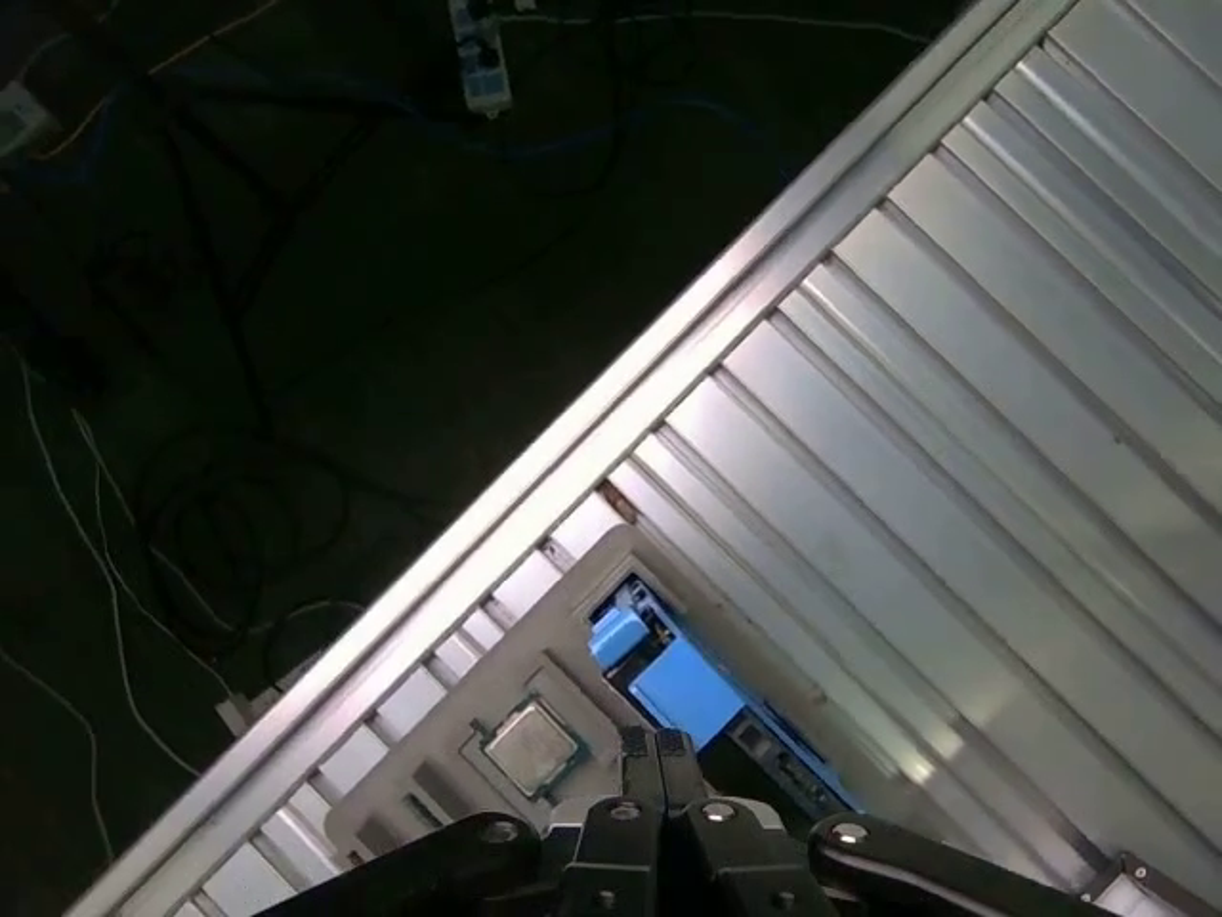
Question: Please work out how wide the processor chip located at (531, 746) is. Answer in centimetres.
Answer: 4

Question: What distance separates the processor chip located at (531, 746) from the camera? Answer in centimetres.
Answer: 34

